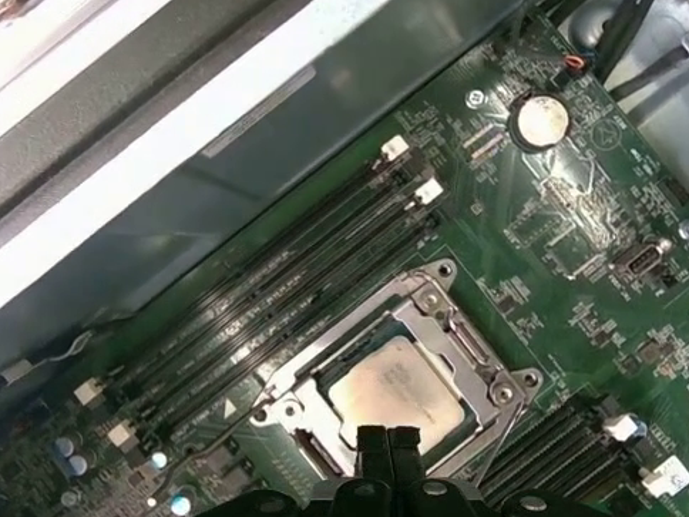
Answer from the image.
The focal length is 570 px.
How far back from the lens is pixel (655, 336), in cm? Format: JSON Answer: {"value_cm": 22.5}
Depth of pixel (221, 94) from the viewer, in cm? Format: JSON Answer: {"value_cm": 7.8}
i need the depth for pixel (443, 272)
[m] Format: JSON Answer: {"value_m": 0.227}
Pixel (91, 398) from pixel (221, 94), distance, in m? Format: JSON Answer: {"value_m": 0.173}
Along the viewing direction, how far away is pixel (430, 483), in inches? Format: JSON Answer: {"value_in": 4.6}
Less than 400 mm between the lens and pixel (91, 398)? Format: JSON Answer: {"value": true}
